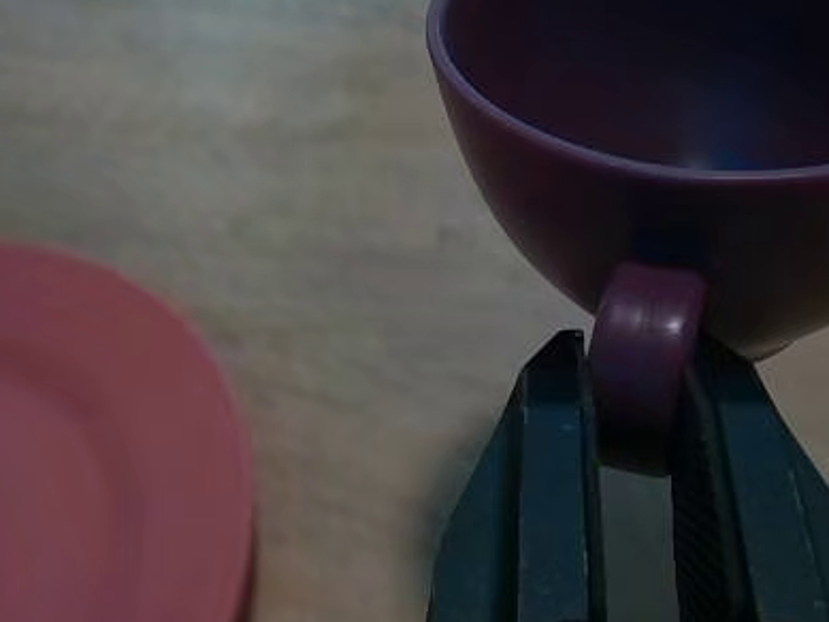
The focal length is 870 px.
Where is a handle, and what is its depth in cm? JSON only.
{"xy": [648, 312], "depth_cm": 9.4}
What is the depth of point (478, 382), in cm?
22.4
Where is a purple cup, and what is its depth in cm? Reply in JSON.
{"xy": [729, 103], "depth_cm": 16.9}
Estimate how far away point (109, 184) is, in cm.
28.0
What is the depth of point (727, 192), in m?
0.09
